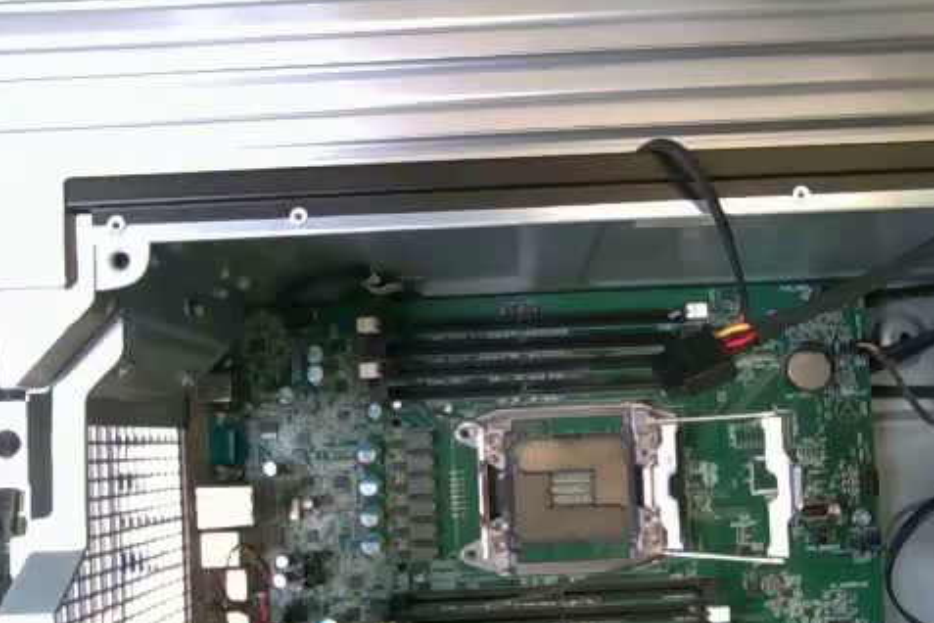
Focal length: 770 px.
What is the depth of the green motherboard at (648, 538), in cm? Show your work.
Physical size ≈ 28.5 cm
Edge pixels: (263, 555), (875, 529)
Size in the image = √((875 - 263)² + (555 - 529)²) = 613 px
Distance from the camera = focal length · physical size / size in the image = 770 · 28.5 / 613 = 35.8 cm
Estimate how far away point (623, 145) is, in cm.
37.9
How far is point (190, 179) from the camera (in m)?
0.21
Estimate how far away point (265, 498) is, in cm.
35.4
